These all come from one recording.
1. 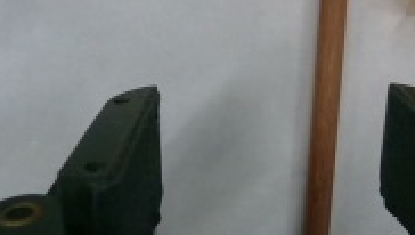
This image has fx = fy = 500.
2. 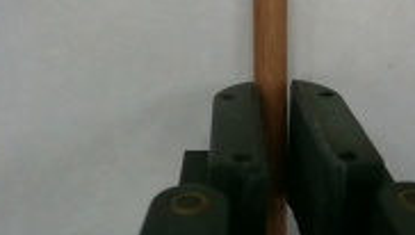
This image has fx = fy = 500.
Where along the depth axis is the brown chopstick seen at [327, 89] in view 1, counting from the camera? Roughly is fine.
14cm
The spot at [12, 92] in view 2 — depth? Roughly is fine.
11cm
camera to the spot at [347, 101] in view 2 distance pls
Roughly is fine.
11cm
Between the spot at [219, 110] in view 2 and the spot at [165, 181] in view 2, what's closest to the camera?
The spot at [219, 110] in view 2
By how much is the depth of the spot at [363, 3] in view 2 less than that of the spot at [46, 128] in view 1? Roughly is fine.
3cm
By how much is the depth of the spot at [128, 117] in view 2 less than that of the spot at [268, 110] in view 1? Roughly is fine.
3cm
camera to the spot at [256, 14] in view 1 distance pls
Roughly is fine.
14cm
